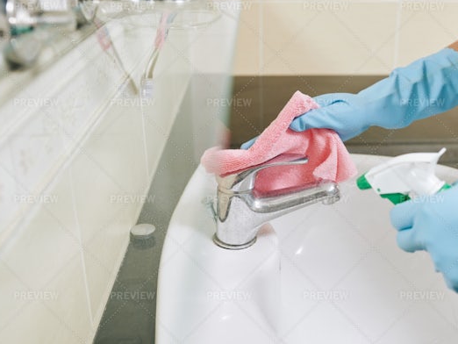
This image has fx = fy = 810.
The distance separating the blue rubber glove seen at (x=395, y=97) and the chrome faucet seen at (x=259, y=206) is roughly 30.7 centimeters.
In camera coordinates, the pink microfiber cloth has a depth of 92.6 centimeters.
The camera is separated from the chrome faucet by 91.4 centimeters.
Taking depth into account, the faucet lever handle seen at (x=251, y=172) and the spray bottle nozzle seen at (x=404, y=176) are 17.1 centimeters apart.
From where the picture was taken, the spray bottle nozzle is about 90.0 centimeters away.
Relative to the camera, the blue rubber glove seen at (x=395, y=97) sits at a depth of 111.8 centimeters.
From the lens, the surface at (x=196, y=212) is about 97.9 centimeters away.
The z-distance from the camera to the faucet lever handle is 89.8 centimeters.
